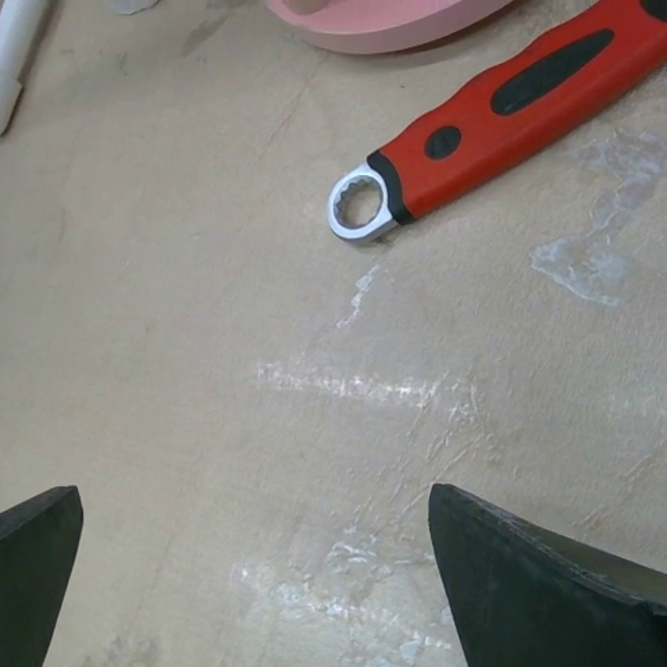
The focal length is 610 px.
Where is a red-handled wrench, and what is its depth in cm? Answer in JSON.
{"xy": [520, 104], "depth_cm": 20.7}
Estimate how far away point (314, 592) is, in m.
0.241
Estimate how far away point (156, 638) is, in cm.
28.5
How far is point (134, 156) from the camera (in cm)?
35.5
